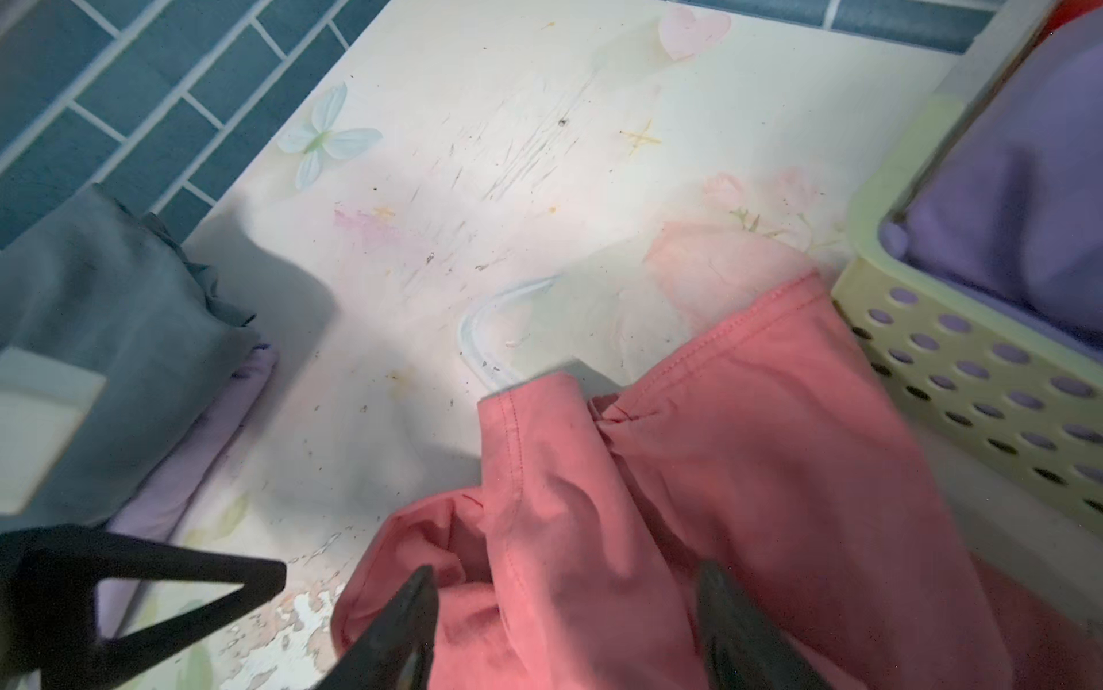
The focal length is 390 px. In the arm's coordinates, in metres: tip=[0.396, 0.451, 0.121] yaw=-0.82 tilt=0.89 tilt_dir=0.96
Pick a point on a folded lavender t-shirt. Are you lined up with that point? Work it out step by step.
Folded lavender t-shirt: pixel (197, 455)
Spot straight below the gripper: (589, 559)
Error right in the picture: about -0.235 m
Error up in the picture: about 0.047 m
Picture right, in the arm's axes = (cos(yaw), sin(yaw)) = (cos(-0.82), sin(-0.82)) = (0.682, -0.731)
Picture up, in the arm's axes = (-sin(yaw), cos(yaw)) = (0.731, 0.682)
Move = error right * picture right + error up * picture up = -0.235 * (0.682, -0.731) + 0.047 * (0.731, 0.682) = (-0.126, 0.204) m
Goal = tip + move = (0.396, 0.451) + (-0.126, 0.204) = (0.270, 0.655) m
Distance to move = sqrt((-0.126)^2 + 0.204^2) = 0.240 m
Lined up (within 0.02 m)? 0.240 >= 0.02, so no
